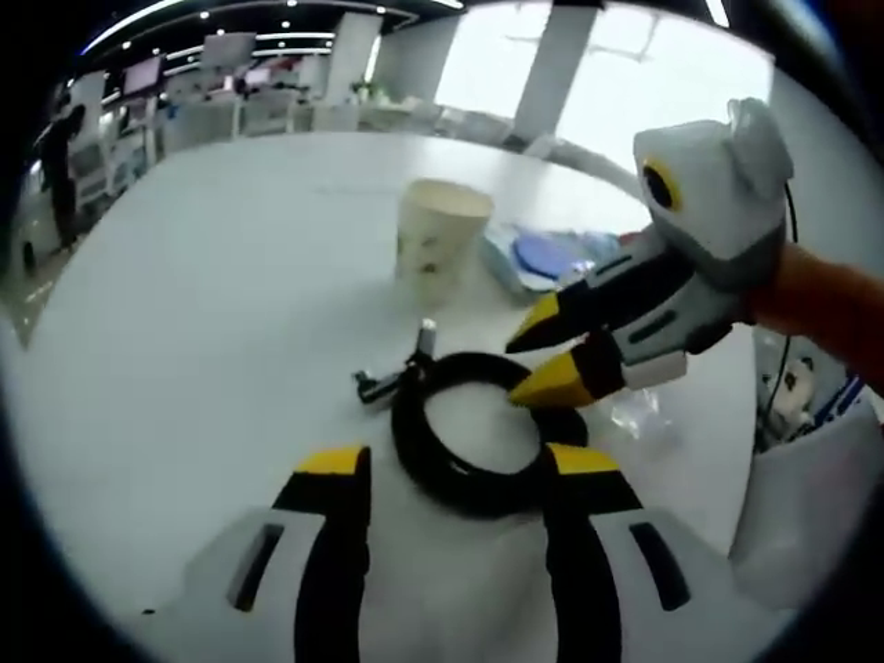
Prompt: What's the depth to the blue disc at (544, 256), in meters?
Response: ~0.314 m

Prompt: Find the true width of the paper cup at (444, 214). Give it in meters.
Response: ~0.049 m

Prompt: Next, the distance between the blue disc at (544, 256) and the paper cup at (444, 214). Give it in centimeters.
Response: ~18.5 cm

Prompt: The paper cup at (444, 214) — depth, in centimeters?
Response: ~16.4 cm

